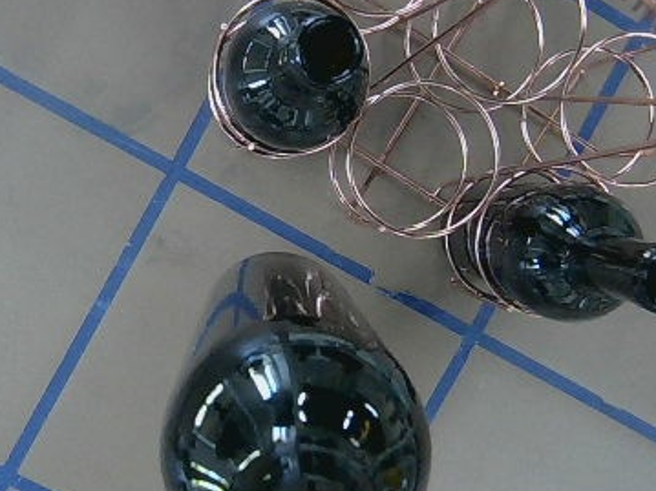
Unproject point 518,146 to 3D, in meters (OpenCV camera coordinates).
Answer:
(0.132, -0.069, 0.601)

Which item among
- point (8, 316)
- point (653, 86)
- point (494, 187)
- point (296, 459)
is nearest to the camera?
point (296, 459)

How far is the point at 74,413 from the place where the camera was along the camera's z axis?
1.860 feet

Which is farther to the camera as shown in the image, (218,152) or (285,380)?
(218,152)

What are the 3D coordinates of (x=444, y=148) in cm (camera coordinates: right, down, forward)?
(8.0, -6.7, 59.3)

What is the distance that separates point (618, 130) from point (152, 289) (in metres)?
0.344

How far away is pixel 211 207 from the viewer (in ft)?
1.874

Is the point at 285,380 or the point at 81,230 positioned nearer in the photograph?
the point at 285,380

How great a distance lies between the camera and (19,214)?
21.72 inches

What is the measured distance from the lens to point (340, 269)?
587 millimetres

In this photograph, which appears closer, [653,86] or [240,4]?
[240,4]

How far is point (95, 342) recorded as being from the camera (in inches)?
22.28

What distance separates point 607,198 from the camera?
44.1cm

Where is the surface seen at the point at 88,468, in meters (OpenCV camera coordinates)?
(-0.166, 0.155, 0.571)

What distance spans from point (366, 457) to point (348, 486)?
0.020m

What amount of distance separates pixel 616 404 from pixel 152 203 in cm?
36.3

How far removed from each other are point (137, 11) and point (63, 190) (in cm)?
12.9

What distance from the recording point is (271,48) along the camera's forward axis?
398 millimetres

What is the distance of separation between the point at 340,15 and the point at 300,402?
0.169m

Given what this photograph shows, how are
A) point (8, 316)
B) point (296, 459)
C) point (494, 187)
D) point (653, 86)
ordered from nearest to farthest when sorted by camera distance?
point (296, 459), point (494, 187), point (8, 316), point (653, 86)

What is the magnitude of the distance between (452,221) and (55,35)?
285mm

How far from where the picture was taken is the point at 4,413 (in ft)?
1.836

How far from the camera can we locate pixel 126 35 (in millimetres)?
554
